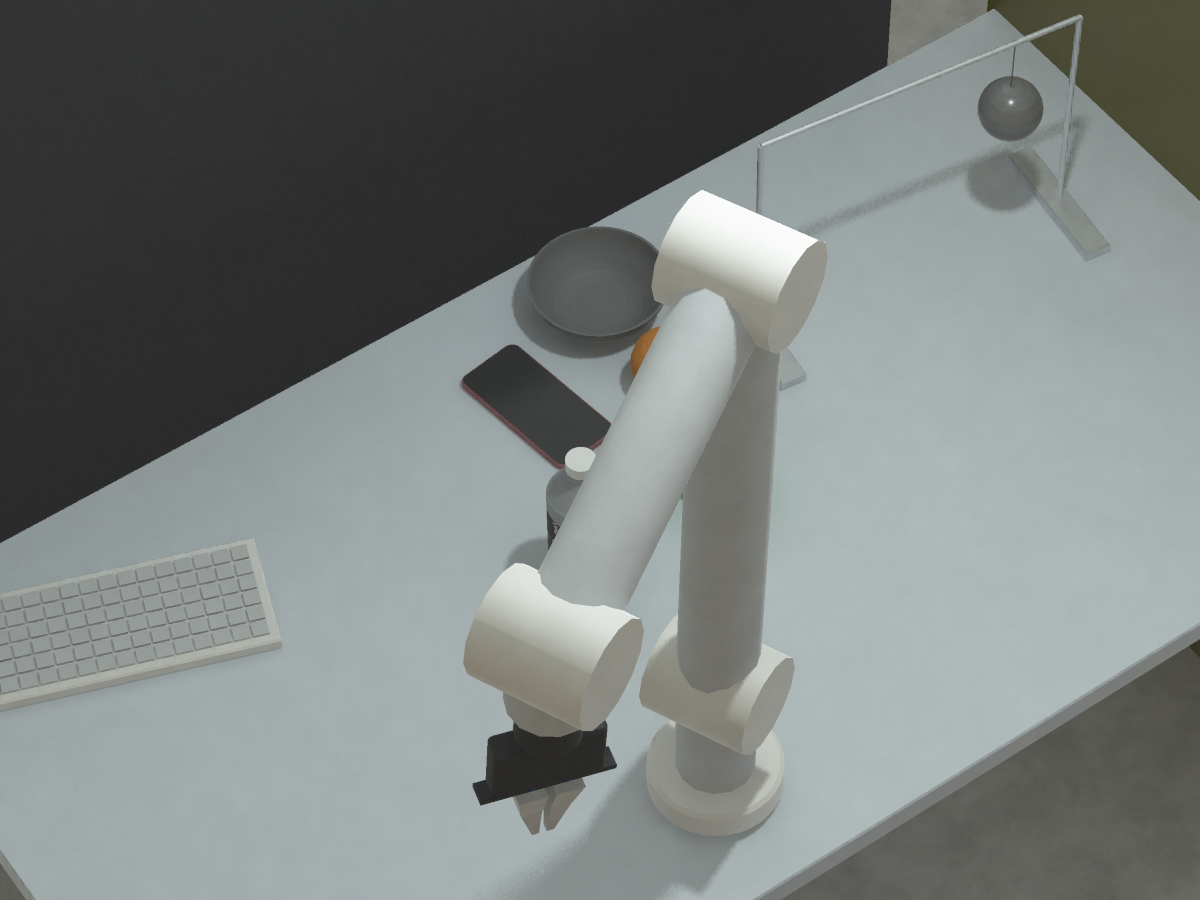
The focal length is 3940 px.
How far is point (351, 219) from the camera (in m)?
4.256
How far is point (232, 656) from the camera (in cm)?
383.0
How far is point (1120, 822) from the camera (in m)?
4.542
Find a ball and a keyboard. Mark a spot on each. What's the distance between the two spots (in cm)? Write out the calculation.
Ball: pixel (1010, 109), depth ~ 397.3 cm
Keyboard: pixel (134, 623), depth ~ 384.1 cm
Difference across the image ~ 100.7 cm
Depth difference = 397.3 - 384.1 = 13.2 cm
Straight-line distance = sqrt(difference across the image**2 + depth difference**2) = sqrt(100.7**2 + 13.2**2) = 101.6 cm
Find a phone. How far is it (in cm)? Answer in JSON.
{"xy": [535, 404], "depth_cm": 401.2}
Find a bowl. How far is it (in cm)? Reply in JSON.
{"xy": [595, 284], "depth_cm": 411.4}
